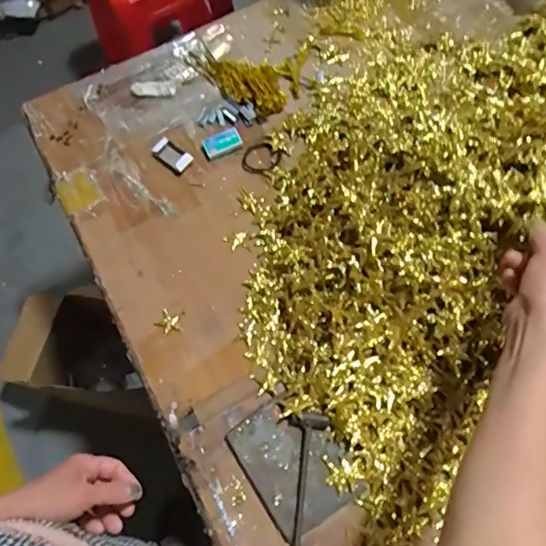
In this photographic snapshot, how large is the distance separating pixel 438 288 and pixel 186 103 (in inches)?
18.36

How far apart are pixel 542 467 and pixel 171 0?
1346mm

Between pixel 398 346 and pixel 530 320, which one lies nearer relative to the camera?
pixel 530 320

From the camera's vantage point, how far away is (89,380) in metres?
1.26

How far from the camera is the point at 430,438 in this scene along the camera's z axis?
557 millimetres

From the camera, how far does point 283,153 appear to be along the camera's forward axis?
714 mm

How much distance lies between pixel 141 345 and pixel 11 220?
1421mm

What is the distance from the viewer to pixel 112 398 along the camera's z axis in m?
1.29

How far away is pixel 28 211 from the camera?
1.78 metres

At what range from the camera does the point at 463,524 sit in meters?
0.32

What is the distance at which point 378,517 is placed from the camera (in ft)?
1.75

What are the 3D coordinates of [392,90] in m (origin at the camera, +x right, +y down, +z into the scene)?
(0.175, -0.266, 0.747)

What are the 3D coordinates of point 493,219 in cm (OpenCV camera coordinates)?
(21.6, -5.2, 50.0)

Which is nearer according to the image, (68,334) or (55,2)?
(68,334)

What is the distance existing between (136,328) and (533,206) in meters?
0.46

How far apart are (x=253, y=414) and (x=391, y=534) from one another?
189 millimetres

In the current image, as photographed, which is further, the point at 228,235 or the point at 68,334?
the point at 68,334

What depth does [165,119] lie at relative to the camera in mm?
757

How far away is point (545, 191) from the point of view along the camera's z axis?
0.49 meters

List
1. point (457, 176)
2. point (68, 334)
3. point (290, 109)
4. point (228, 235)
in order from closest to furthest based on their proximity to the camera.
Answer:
point (457, 176), point (228, 235), point (290, 109), point (68, 334)

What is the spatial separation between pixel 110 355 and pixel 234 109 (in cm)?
75.6

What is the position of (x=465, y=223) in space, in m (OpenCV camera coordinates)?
(0.192, -0.050, 0.510)

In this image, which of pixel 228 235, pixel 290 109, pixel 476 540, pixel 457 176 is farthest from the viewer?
pixel 290 109
